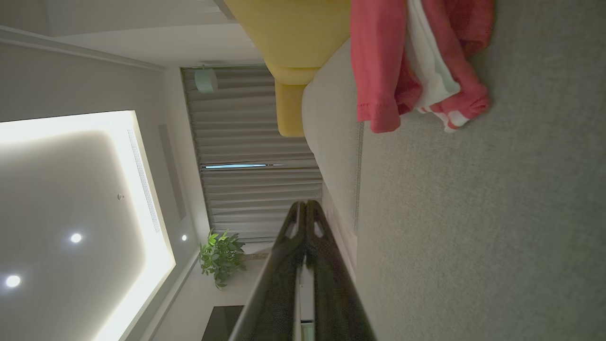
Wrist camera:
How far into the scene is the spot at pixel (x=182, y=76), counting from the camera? 333 centimeters
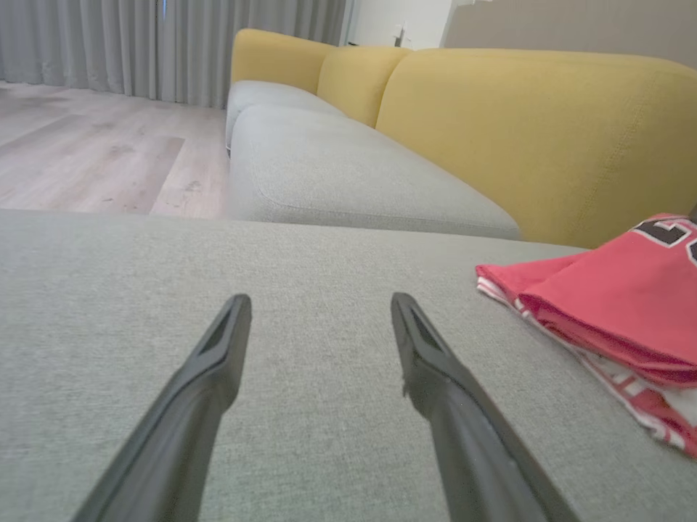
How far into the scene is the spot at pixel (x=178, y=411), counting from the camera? 6 centimeters
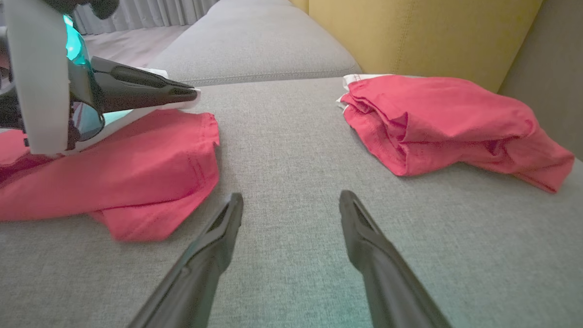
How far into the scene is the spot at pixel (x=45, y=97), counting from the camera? 13 centimeters
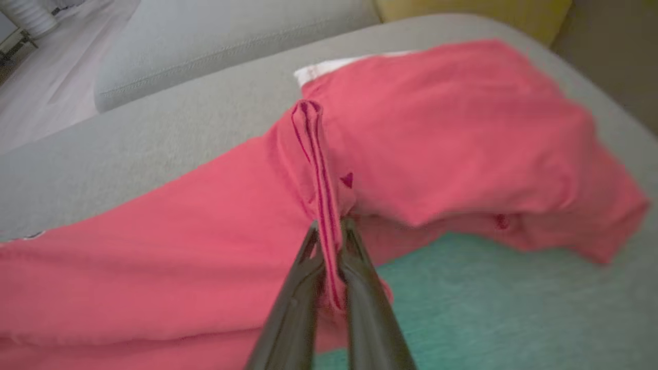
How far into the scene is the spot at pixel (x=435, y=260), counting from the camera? 14 centimeters
